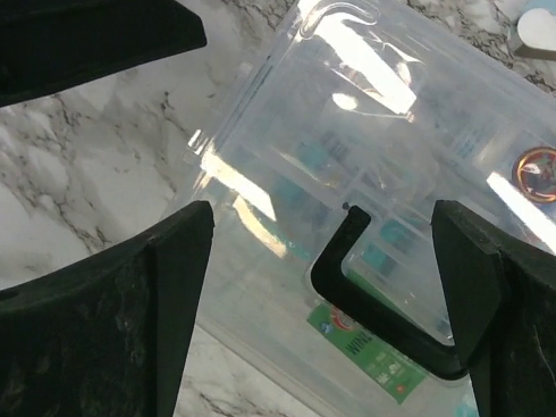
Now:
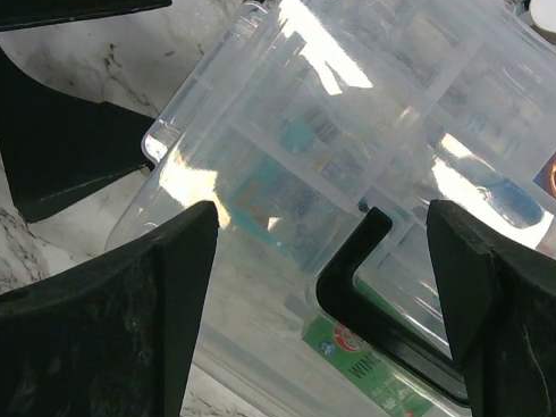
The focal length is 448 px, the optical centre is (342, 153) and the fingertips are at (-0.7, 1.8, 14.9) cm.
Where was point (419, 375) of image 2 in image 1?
[408, 354]
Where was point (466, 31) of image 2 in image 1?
[428, 59]
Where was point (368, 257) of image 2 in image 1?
[352, 249]
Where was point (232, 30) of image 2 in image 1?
[238, 71]
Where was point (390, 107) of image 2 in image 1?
[365, 123]
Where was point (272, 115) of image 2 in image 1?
[270, 135]
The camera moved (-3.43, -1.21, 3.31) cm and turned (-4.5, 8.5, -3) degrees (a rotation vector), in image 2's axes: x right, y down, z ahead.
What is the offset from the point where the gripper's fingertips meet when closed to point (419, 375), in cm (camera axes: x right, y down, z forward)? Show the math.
Match in image 1: (408, 354)
Lens distortion: small
Corrected for the turn = (408, 354) rotated by (4.5, -8.5, 3) degrees = (331, 313)
Shift in x = 331 - 419 = -88 px
Pixels from centre = 331 - 342 = -11 px
Depth = (focal length · move right - pixels from centre · move ahead) / shift = (448 · (-3.43) - (-11) · 3.31) / (-88) = (-1536.64 - (-36.41)) / (-88) = -1500.23 / (-88) = 17.0 cm
Right of the camera = (x - centre x) · depth / focal length = (419 - 342) · 17.0 / 448 = 2.9 cm
Down from the camera = (y - centre y) · depth / focal length = (375 - 153) · 17.0 / 448 = 8.4 cm
From the fingertips = (right, down, depth) - fingertips = (2.9, 8.4, 17.0) - (-0.7, 1.8, 14.9) = (3.6, 6.6, 2.1) cm
Would the fingertips close on that exact spot? no
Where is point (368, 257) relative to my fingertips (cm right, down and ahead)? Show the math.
Match in image 1: (352, 249)
Lens distortion: small
Corrected for the turn = (352, 249) rotated by (4.5, -8.5, 3) degrees = (281, 212)
Shift in x = 281 - 368 = -87 px
Pixels from centre = 281 - 342 = -61 px
Depth = (focal length · move right - pixels from centre · move ahead) / shift = (448 · (-3.43) - (-61) · 3.31) / (-87) = (-1536.64 - (-201.91)) / (-87) = -1334.73 / (-87) = 15.3 cm
Right of the camera = (x - centre x) · depth / focal length = (368 - 342) · 15.3 / 448 = 0.9 cm
Down from the camera = (y - centre y) · depth / focal length = (257 - 153) · 15.3 / 448 = 3.6 cm
From the fingertips = (right, down, depth) - fingertips = (0.9, 3.6, 15.3) - (-0.7, 1.8, 14.9) = (1.6, 1.8, 0.4) cm
Would the fingertips close on that exact spot? maybe
